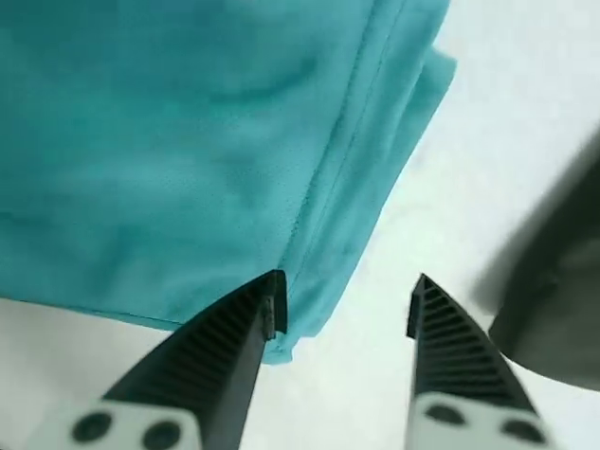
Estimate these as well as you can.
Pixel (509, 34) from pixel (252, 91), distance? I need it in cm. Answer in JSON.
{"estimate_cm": 8.5}
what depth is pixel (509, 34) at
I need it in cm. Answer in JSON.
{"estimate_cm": 13.4}
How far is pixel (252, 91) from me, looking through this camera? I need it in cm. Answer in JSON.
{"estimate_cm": 14.9}
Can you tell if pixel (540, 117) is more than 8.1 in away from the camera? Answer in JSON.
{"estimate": false}
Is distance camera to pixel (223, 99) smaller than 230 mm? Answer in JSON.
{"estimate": true}
